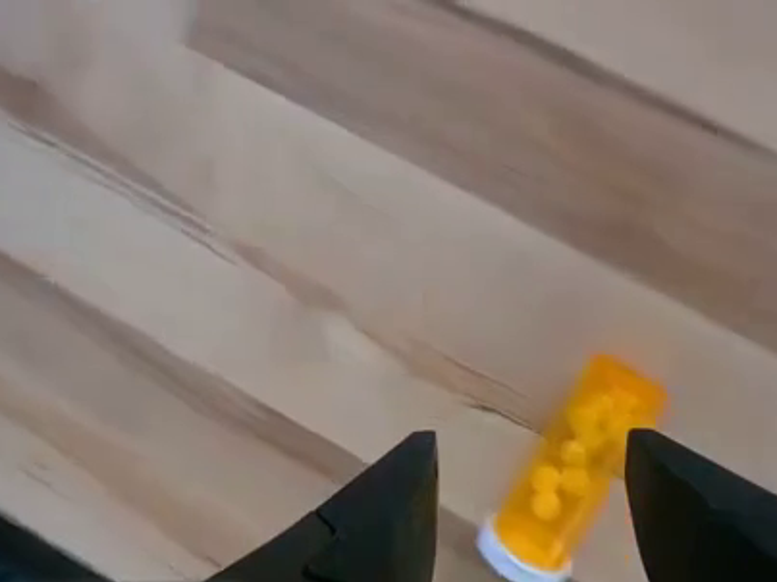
Give the fingertip-relative position of the orange bottle, gripper frame. Answer in inches. Use a full sentence.
The hand-frame displacement from the fingertips to the orange bottle is 0.6 inches to the right, 1.5 inches down and 2.2 inches forward.
